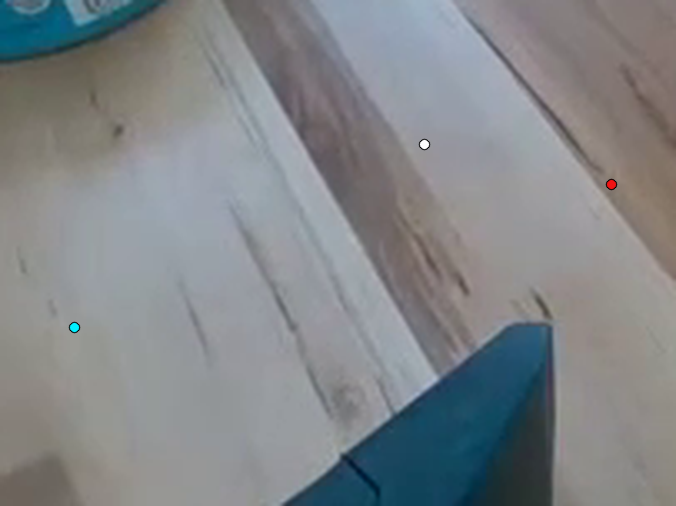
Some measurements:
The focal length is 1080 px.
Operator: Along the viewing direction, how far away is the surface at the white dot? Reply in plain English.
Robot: It's 8.5 inches away.
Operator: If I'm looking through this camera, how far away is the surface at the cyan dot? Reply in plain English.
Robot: Maybe 8.1 inches.
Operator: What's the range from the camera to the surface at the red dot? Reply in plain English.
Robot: About 7.9 inches.
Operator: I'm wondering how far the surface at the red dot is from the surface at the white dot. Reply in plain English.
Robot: 1.5 inches
